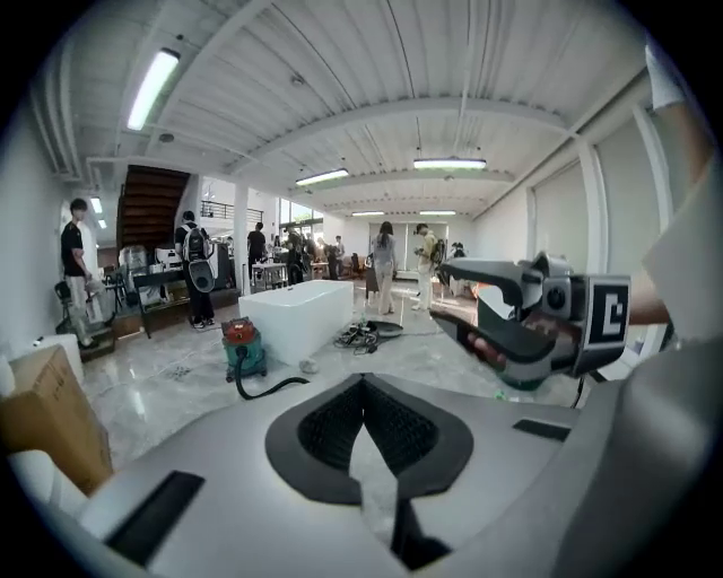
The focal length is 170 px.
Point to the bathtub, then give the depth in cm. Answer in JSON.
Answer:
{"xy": [296, 317], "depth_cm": 139.2}

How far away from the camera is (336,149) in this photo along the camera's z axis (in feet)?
8.16

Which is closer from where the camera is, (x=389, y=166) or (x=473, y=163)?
(x=473, y=163)

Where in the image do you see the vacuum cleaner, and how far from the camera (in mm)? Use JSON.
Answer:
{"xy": [242, 346], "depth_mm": 1130}

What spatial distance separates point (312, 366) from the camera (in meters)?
1.35

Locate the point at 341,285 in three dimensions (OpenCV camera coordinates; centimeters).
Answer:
(-26.6, -9.8, 245.0)

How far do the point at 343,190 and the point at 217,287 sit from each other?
4052mm

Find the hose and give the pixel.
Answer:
(263, 394)

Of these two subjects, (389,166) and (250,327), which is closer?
(250,327)

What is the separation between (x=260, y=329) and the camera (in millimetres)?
1483

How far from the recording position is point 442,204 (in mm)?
4843

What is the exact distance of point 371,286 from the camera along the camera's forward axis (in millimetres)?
3880

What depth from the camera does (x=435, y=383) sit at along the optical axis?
123.7 centimetres

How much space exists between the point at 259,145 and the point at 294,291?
102.42 inches

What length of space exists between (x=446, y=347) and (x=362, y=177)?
151.28 inches

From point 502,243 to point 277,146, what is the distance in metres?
5.16

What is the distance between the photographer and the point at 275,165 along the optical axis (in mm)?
2801

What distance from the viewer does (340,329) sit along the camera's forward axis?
2262 mm

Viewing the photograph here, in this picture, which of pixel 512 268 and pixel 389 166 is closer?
pixel 512 268

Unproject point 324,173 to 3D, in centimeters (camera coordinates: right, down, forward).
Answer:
(-67.6, -227.2, 285.4)
